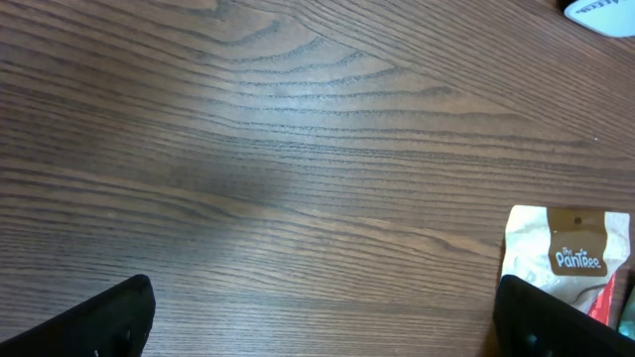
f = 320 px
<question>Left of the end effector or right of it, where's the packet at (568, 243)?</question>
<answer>right</answer>
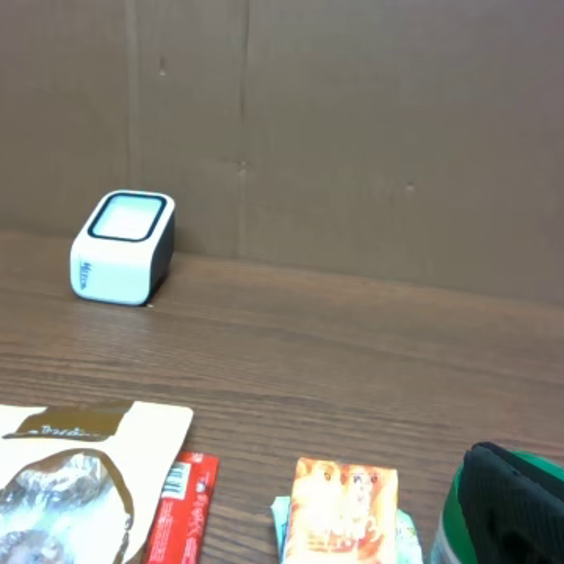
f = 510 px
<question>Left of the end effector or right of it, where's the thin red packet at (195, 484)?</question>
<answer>left</answer>
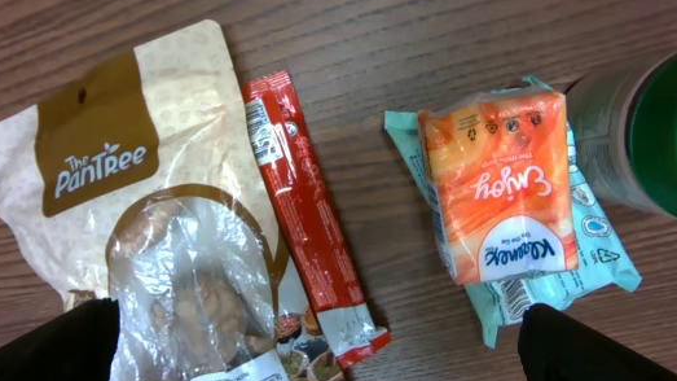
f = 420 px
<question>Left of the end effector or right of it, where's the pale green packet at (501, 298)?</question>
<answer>right</answer>
